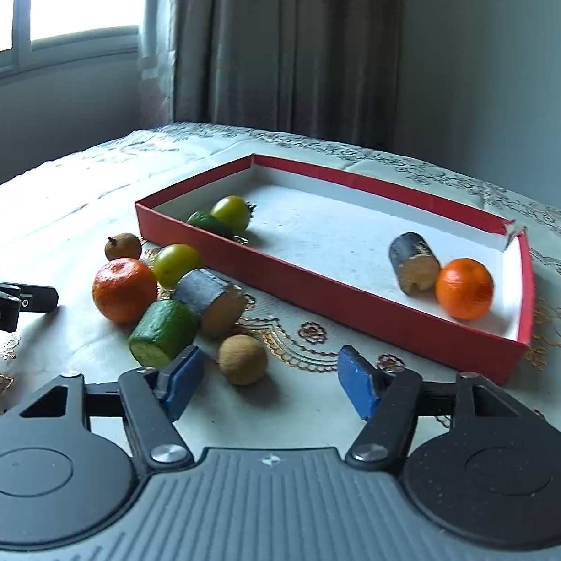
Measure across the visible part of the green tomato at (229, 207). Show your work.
Physical size ≈ 3.2 cm
Edge pixels: (219, 200), (249, 222)
Size in pixels = sqrt((249 - 219)^2 + (222 - 200)^2) = 37 px
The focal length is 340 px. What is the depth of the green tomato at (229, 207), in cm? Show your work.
Depth = focal length * physical size / size in pixels = 340 * 3.2 / 37 = 29.4 cm
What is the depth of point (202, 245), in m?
0.248
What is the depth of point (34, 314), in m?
0.204
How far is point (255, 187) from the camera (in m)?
0.396
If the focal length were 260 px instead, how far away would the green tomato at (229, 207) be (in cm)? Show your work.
Depth = focal length * physical size / size in pixels = 260 * 3.2 / 37 = 22.5 cm
